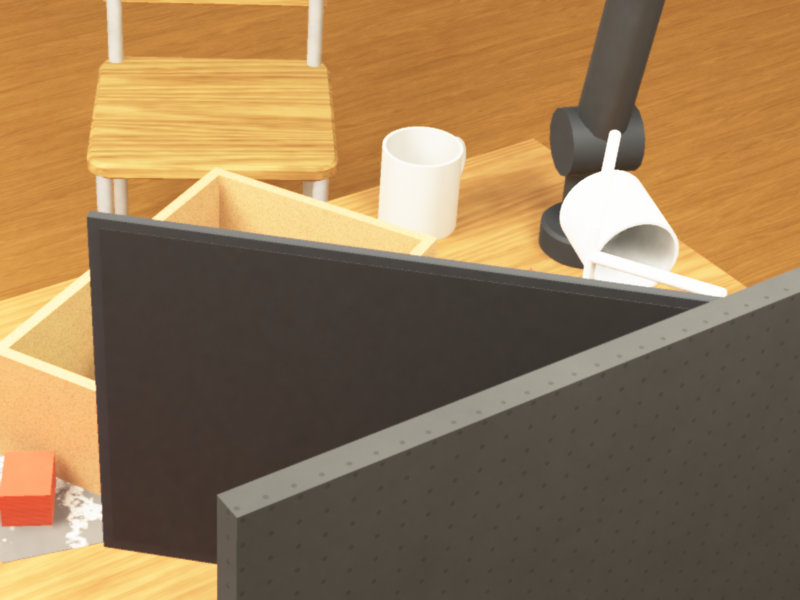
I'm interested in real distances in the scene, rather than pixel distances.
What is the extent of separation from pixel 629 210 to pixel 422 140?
445 millimetres

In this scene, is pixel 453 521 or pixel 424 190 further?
pixel 424 190

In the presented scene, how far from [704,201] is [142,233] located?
283.2cm

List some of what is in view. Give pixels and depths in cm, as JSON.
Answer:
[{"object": "block", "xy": [28, 488], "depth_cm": 151.2}]

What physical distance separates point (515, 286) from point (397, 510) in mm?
304

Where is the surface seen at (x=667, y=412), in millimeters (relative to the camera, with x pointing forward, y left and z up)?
(1034, -160, -67)

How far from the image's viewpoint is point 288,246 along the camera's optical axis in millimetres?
1205

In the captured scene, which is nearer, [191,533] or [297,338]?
[297,338]

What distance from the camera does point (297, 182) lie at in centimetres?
386.8

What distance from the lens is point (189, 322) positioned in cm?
125.5

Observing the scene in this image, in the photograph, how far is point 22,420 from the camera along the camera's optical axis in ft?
5.12

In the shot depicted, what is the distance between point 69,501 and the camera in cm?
155.4

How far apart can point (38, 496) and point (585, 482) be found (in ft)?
2.13

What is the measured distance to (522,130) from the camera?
4128 mm

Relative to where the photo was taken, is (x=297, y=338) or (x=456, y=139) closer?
(x=297, y=338)

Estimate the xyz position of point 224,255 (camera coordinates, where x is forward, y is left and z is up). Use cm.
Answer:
(121.7, 12.4, 3.1)

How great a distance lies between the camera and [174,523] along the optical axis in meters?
1.37

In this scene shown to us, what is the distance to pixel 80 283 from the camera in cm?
162.7
